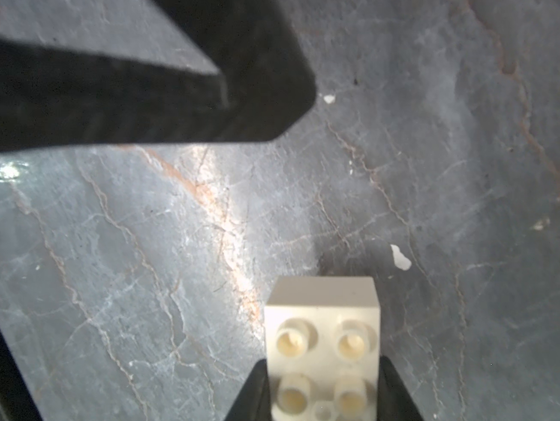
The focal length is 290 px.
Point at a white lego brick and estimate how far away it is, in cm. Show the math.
Pixel: (322, 313)
Endpoints: (268, 372), (377, 372)
Size in pixels = 377 - 268 = 109 px
Real size ~ 3.0 cm
Distance = focal length * real size / size in pixels = 290 * 3.0 / 109 = 8.0 cm
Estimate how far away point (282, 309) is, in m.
0.078
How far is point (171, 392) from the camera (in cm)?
13.6
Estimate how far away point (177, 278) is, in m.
0.124
